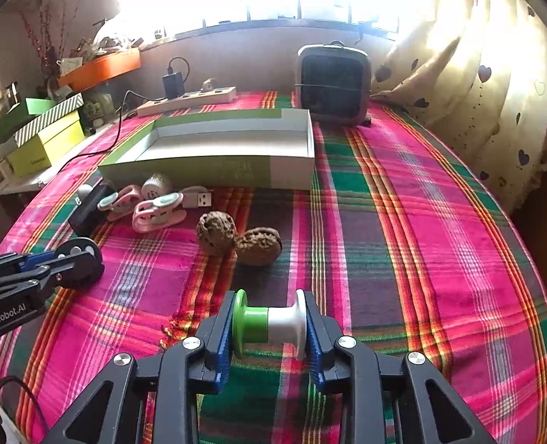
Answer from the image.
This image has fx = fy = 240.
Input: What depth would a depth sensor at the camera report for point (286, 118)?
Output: About 303 mm
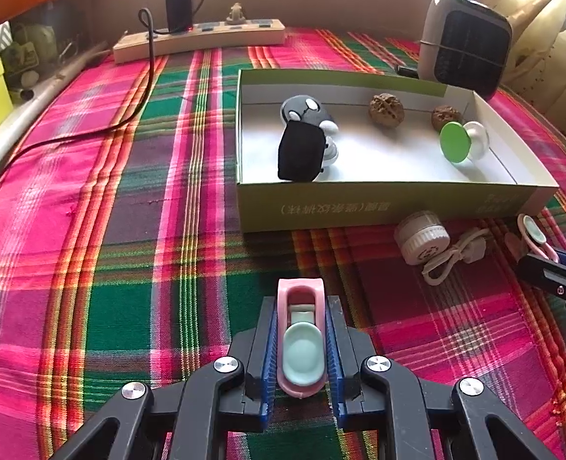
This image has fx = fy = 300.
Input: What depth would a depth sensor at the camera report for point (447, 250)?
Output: About 148 mm
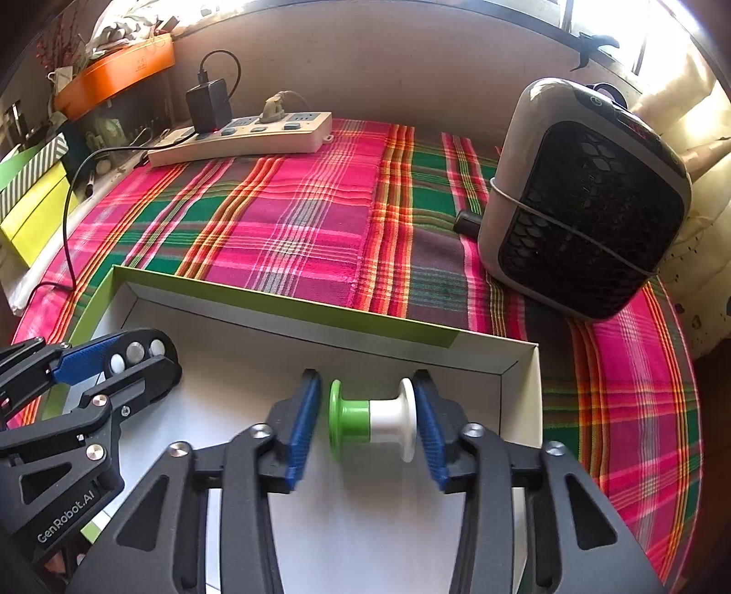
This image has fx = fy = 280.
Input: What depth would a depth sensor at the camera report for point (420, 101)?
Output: About 322 mm
